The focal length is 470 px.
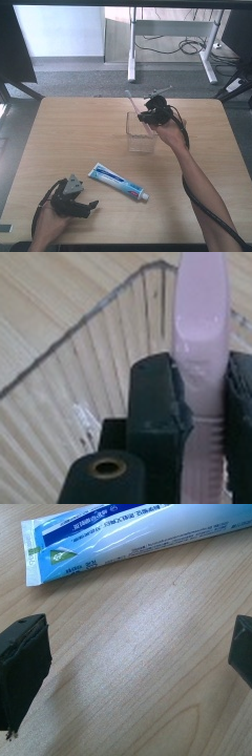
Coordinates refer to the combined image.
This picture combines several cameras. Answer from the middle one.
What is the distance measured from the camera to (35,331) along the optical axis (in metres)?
0.273

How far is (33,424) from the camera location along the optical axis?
153 mm

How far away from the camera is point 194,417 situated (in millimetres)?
99

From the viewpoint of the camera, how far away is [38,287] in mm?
287

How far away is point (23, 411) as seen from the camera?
0.144 meters

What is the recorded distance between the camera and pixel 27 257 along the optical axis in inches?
11.76

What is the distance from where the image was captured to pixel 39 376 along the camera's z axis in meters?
0.139

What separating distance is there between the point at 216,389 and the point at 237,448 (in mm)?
15

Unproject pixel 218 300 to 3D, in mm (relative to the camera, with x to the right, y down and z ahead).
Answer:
(19, -16, 97)

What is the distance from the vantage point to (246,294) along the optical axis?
0.901 ft

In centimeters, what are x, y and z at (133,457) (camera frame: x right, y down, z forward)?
(0.1, 1.2, 7.4)
